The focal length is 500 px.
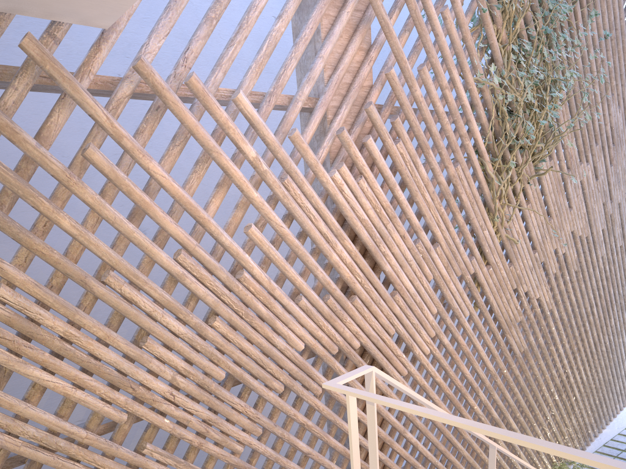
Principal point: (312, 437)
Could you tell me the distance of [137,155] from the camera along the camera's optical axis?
3.74 ft

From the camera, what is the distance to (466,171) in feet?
6.95

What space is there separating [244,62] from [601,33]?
1.99 metres

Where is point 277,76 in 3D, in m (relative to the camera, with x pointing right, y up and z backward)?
(-0.10, 1.03, -1.44)

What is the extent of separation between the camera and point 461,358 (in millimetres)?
2601

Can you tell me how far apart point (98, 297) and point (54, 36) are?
51 centimetres

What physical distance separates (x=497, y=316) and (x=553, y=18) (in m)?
1.38

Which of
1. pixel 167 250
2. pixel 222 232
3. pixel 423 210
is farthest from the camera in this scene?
pixel 167 250

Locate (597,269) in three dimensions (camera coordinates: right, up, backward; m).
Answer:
(2.04, 1.20, -3.61)

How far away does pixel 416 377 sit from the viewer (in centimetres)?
220

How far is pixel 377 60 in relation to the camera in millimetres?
3433

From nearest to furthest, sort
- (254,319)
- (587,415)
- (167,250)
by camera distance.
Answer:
(254,319), (167,250), (587,415)

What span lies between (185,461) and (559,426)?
3.30 metres

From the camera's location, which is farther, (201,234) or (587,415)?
(587,415)

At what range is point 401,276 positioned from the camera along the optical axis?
1960 millimetres

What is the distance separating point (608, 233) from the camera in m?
3.67

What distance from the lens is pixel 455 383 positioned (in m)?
2.48

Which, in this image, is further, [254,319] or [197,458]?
[197,458]

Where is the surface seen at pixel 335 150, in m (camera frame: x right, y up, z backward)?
(0.08, 0.96, -1.68)

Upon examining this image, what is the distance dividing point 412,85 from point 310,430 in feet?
4.13

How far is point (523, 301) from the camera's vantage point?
112 inches

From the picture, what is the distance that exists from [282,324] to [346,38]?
0.95 meters

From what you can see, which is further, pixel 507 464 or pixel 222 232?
pixel 507 464
